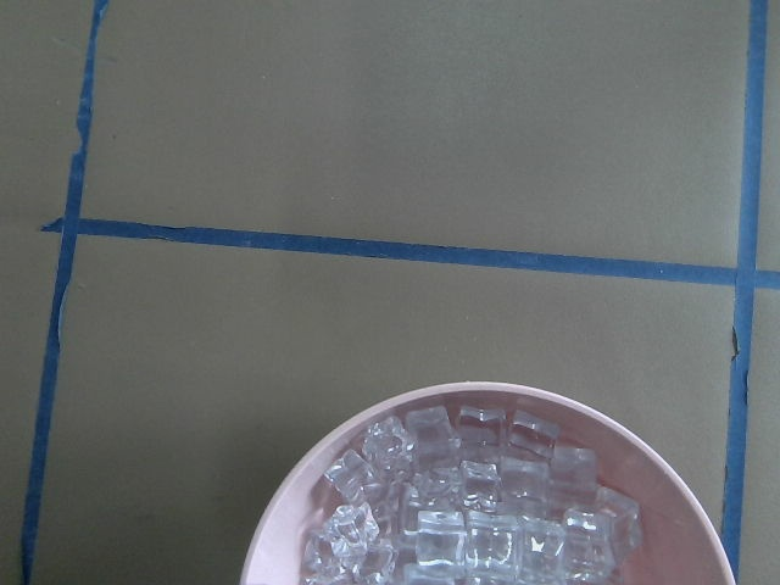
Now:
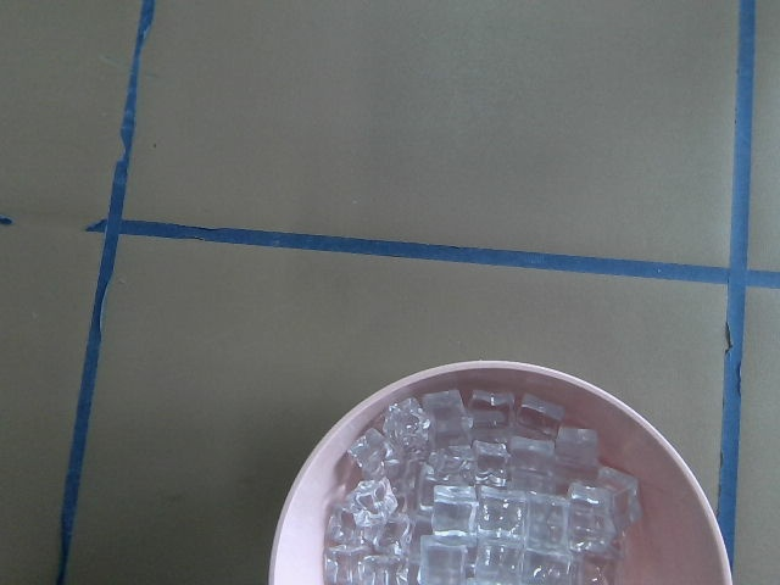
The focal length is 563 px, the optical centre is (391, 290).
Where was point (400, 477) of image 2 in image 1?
[382, 499]
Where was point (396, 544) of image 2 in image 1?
[378, 573]
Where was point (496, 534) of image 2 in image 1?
[486, 564]
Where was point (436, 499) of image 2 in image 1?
[421, 527]
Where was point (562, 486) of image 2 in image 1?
[557, 511]
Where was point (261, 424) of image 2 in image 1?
[234, 439]
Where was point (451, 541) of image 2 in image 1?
[437, 573]
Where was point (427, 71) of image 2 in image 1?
[410, 53]
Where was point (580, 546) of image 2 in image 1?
[577, 577]
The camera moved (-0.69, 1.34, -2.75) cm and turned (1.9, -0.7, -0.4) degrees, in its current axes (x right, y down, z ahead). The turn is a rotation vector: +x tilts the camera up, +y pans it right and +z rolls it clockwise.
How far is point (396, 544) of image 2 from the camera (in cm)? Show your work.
Match in image 1: (378, 573)
Lens distortion: small
Without the rotation = (378, 573) rotated by (-1.9, 0.7, 0.4) degrees = (383, 597)
Disparity in y = 597 - 544 = 53 px
Pixels from centre = 597 - 290 = 307 px
Depth = (focal length × move down - pixels from centre × move ahead) / disparity = (563 × 1.34 - 307 × (-2.75)) / 53 = (754.42 - (-844.25)) / 53 = 1598.67 / 53 = 30.2 cm
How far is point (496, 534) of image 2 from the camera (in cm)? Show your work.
Match in image 1: (486, 564)
Lens distortion: small
Without the rotation = (486, 564) rotated by (-1.9, 0.7, 0.4) degrees = (493, 589)
Disparity in y = 589 - 534 = 55 px
Pixels from centre = 589 - 290 = 299 px
Depth = (focal length × move down - pixels from centre × move ahead) / disparity = (563 × 1.34 - 299 × (-2.75)) / 55 = (754.42 - (-822.25)) / 55 = 1576.67 / 55 = 28.7 cm
